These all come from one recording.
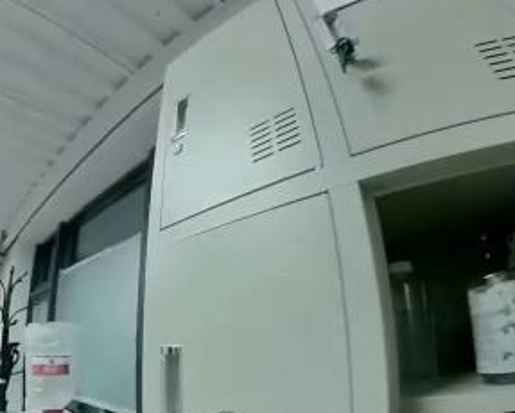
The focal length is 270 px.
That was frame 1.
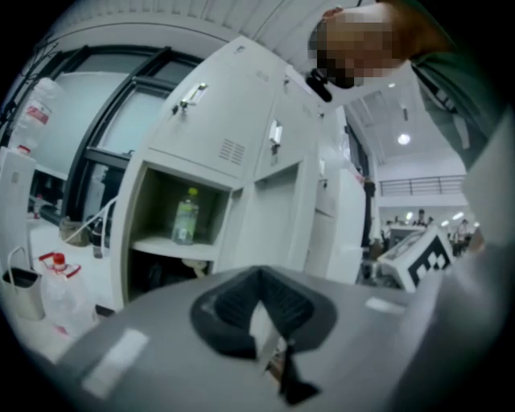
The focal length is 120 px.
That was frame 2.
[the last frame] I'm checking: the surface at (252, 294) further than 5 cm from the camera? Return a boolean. true
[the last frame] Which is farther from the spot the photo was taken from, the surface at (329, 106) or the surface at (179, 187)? the surface at (329, 106)
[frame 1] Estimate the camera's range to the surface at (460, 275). 40.5 cm
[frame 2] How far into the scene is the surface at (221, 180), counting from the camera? 30.5 cm
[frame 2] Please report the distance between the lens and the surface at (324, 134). 60.8 cm
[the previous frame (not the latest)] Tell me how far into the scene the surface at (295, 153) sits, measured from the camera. 32.3 cm
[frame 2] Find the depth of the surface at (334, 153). 65.9 cm
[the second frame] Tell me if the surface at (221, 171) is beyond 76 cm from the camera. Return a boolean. false
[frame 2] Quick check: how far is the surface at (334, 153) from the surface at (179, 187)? 86.3 cm
